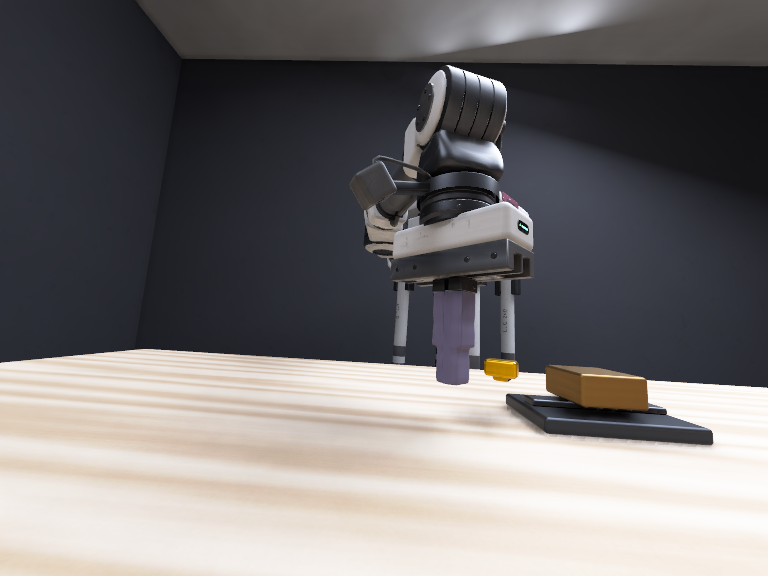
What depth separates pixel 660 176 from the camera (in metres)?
1.856

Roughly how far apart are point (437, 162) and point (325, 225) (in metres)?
1.764

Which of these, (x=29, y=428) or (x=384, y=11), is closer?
(x=29, y=428)

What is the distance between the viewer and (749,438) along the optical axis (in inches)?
8.96

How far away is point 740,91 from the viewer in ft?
6.264

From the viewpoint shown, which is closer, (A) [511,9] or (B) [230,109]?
(A) [511,9]

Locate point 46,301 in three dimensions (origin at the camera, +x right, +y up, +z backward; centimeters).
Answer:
(-162.8, -6.5, -137.0)

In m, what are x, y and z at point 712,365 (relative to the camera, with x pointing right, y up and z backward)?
(1.960, -0.463, -1.695)

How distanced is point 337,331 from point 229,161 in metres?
1.418

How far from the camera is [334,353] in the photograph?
5.880 feet

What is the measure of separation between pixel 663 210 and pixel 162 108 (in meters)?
3.417

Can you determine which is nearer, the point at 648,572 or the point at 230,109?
the point at 648,572

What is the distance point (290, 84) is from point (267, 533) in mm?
2576

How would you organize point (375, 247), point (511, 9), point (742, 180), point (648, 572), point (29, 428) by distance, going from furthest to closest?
point (742, 180) → point (511, 9) → point (375, 247) → point (29, 428) → point (648, 572)

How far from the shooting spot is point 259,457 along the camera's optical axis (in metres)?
0.152

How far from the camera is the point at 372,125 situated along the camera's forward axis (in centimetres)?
198.4

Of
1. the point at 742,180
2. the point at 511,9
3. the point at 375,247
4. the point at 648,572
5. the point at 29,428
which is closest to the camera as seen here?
the point at 648,572

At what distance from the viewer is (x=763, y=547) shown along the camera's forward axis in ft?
0.346

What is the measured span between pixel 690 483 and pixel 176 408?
1.091 ft

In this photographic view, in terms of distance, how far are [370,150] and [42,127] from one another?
1.640 meters

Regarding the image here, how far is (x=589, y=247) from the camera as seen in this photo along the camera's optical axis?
5.953 feet

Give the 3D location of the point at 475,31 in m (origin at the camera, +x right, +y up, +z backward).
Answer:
(0.582, 1.631, -1.805)

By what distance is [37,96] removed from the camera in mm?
1299
